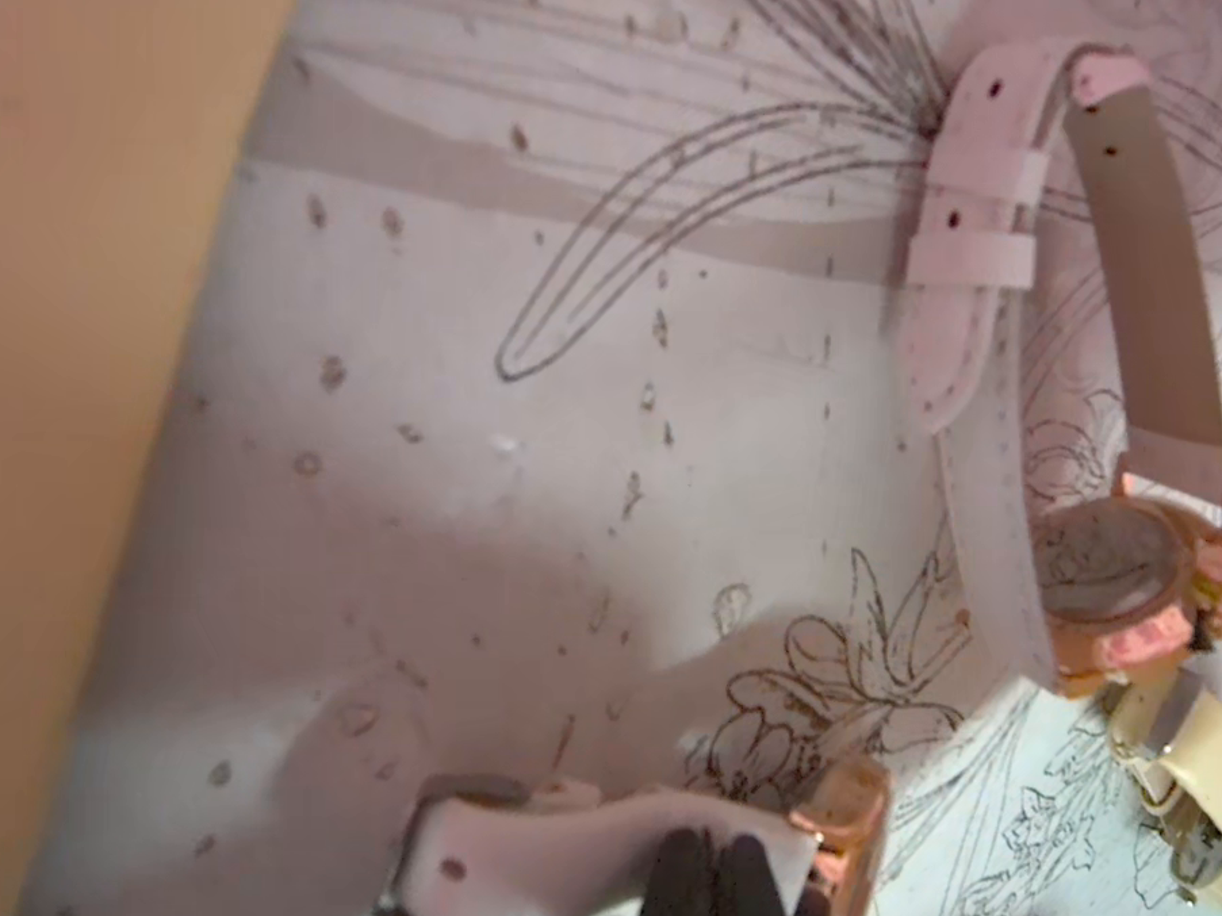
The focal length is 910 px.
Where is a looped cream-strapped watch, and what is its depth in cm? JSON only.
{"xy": [1098, 586], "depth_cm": 12.2}
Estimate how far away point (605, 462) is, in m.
0.09
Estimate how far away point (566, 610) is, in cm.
9.6
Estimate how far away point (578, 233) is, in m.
0.09
